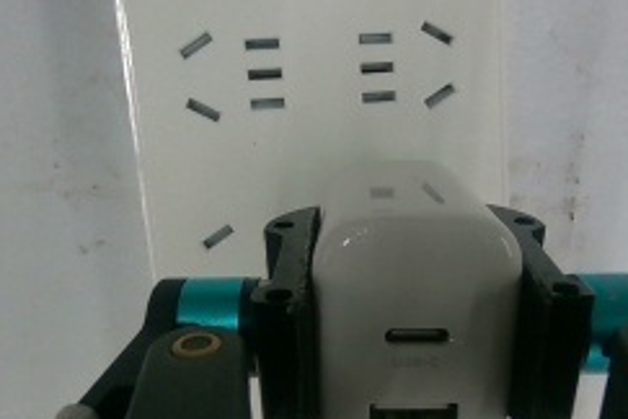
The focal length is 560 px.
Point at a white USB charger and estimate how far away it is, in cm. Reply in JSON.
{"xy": [414, 353], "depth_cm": 8.9}
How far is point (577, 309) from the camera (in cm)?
7.8
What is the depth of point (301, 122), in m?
0.13
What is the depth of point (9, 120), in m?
0.15
